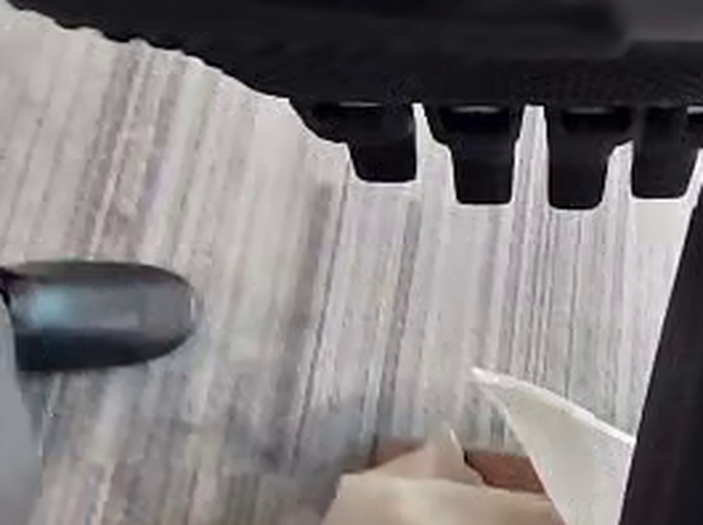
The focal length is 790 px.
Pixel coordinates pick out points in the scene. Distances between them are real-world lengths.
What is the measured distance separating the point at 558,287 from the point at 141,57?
372mm

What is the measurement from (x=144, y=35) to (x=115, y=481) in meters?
0.57

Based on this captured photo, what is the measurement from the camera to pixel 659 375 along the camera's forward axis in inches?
2.72

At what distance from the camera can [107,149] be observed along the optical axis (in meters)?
0.63

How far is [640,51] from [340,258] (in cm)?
57.8

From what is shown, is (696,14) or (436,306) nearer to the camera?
(696,14)

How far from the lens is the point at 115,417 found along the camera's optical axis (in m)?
0.60

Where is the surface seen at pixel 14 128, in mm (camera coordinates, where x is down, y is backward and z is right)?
(-94, -626, -228)

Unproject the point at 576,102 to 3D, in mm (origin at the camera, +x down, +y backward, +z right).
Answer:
(-17, -79, 23)

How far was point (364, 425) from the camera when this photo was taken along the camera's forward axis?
623 millimetres

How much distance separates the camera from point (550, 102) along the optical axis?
7.9 cm

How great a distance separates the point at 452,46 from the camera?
0.209ft

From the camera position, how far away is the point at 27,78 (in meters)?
0.63

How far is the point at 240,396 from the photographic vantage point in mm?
616

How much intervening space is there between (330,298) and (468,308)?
111 mm

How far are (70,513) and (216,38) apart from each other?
580mm

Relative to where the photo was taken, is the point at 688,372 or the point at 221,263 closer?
the point at 688,372

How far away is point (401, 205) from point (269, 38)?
1.926ft

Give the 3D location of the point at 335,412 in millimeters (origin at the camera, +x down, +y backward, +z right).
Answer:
(114, -622, -9)

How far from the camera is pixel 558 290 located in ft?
2.17
